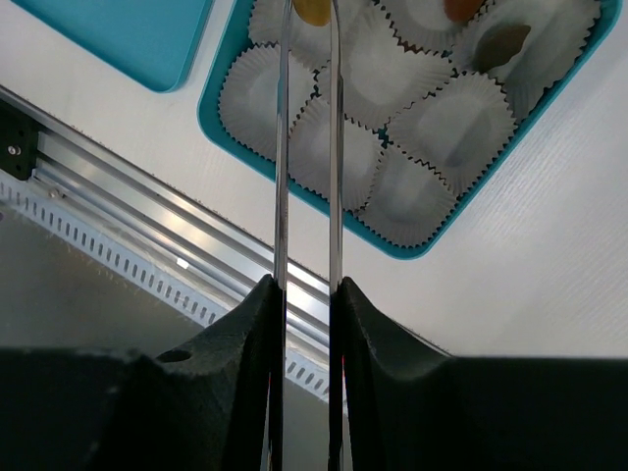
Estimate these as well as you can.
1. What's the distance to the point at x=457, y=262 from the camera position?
30.7 centimeters
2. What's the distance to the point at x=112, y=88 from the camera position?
33.6 centimeters
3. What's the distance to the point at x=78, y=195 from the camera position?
39.6 centimeters
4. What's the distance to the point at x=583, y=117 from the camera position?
24.5 centimeters
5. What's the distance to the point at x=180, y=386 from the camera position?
4.5 centimeters
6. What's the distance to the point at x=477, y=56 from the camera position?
23.2 centimeters
